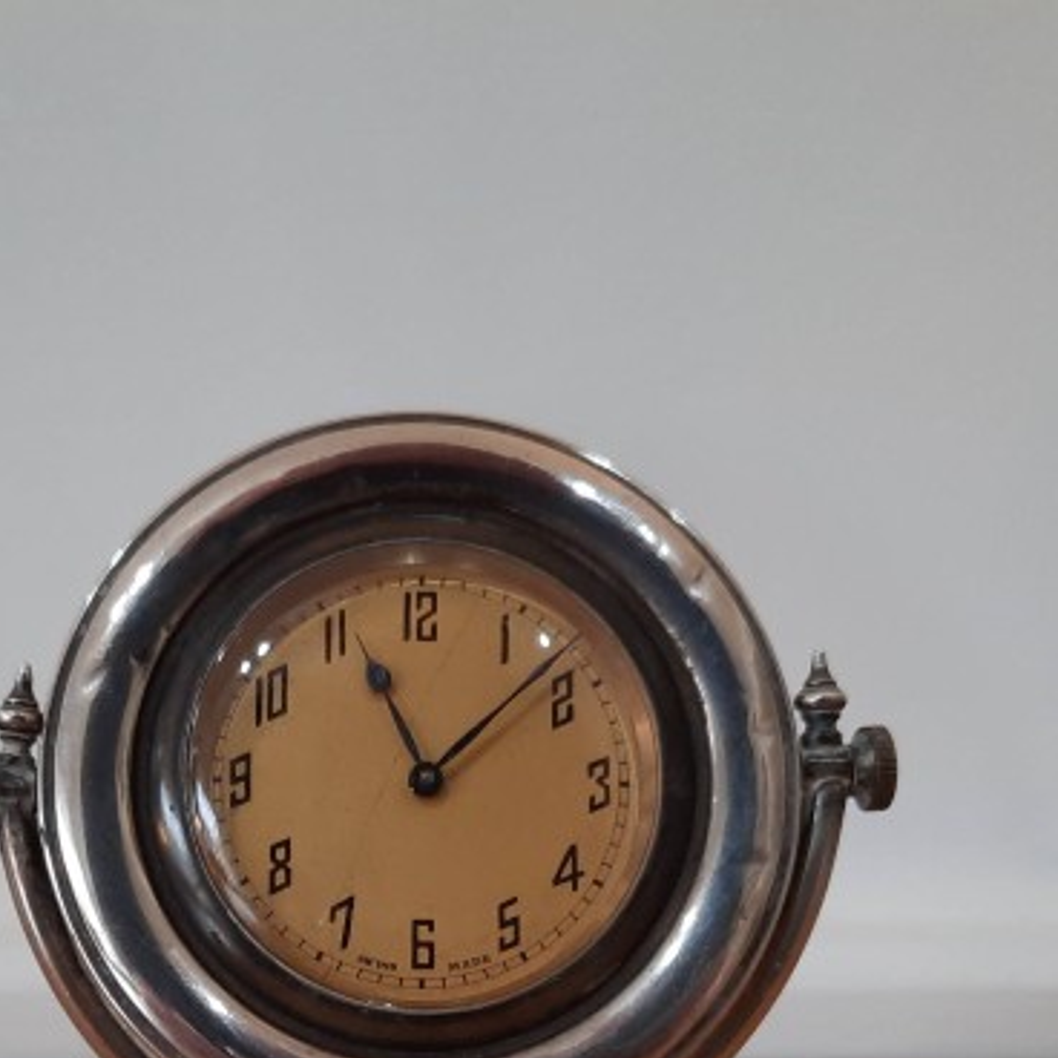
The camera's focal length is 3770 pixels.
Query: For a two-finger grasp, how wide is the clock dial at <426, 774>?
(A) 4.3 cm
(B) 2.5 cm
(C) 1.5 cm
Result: A
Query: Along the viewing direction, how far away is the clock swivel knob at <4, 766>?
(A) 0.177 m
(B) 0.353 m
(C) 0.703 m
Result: B
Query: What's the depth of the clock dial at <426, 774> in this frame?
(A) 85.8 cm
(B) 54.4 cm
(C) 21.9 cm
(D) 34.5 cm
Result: D
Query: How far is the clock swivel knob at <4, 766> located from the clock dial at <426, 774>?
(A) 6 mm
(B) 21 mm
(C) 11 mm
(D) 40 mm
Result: D
